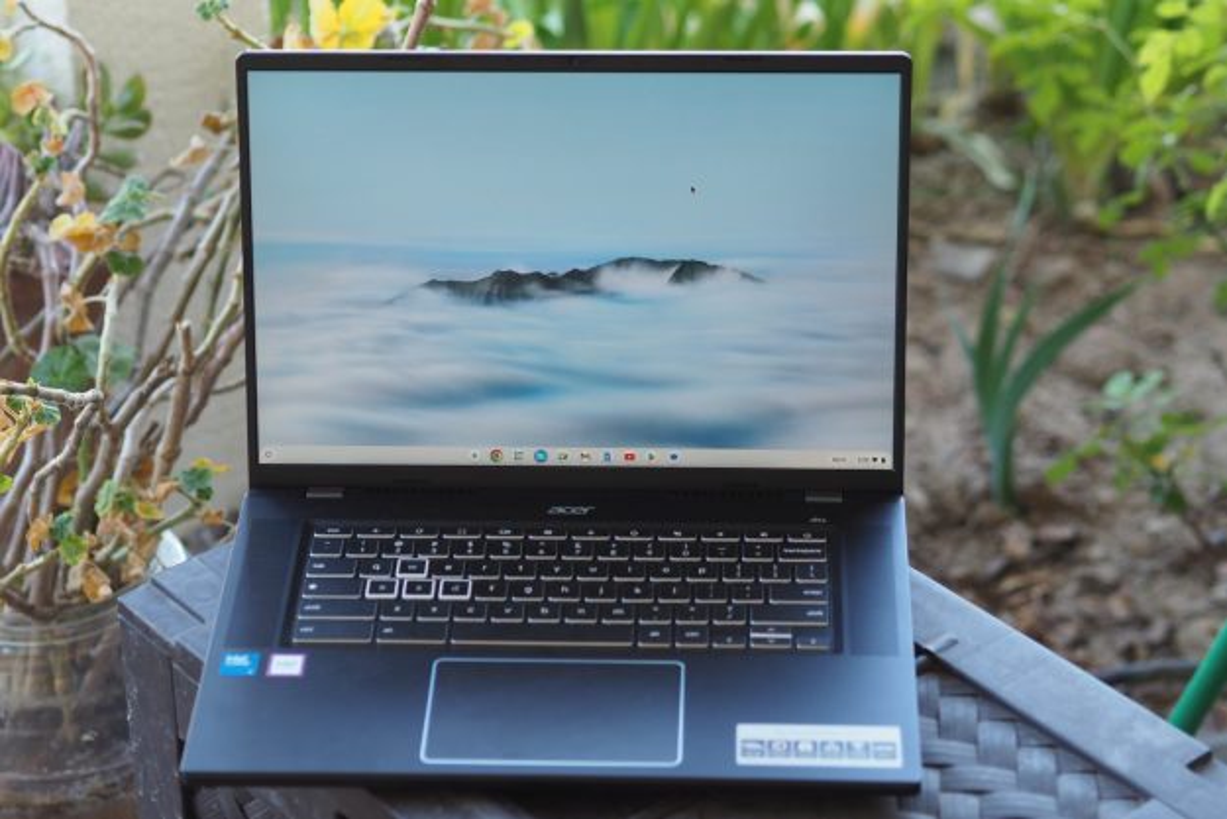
> Estimate depth: the keyboard key at x=542, y=635. A rough figure will do.
about 134 cm
> What's the camera depth reading for the screen bezel? A rough figure will do.
about 143 cm
> Depth to the laptop at x=572, y=425, please. A rough figure will do.
about 142 cm
> In this image, is the laptop keyboard over 60 cm away from the camera?
yes
> Find the distance between the spot at x=884, y=576 and the camera. A rough figure will do.
about 137 cm
